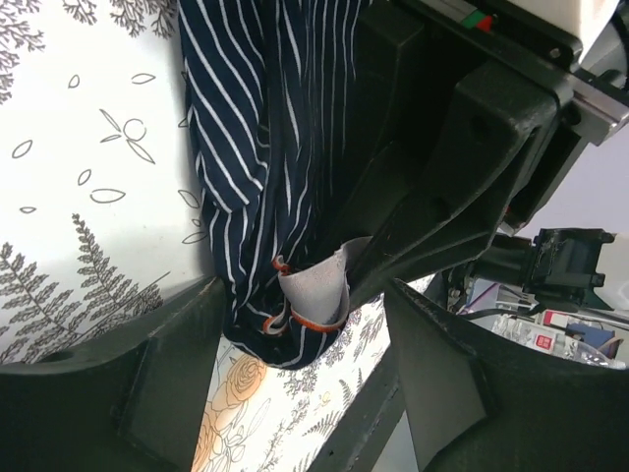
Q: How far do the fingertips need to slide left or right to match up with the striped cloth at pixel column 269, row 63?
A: 1.2 cm to the left
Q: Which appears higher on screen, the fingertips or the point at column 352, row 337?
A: the fingertips
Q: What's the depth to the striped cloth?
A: 13.1 cm
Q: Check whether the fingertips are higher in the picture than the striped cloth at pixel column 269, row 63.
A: no
